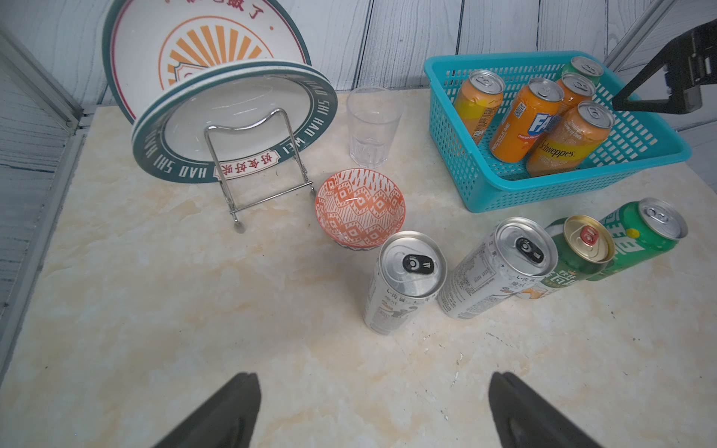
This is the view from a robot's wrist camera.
With 8 cm more along my pointing direction, would I still be short of the white can @ 514,258? Write 1 for yes and 0 for no. Answer: 1
I'd like to know the vertical offset, gripper frame, from my fingers' line to the end orange can @ 536,103. [centimetres] Roughly is fine. Answer: 9 cm up.
Along the approach vector, what's the offset from the TCP to the end orange can @ 536,103, in centimetres? Roughly is fine. Answer: 34 cm.
Side of the end orange can @ 536,103 with respect to the end effector: left or right? Answer: Right.
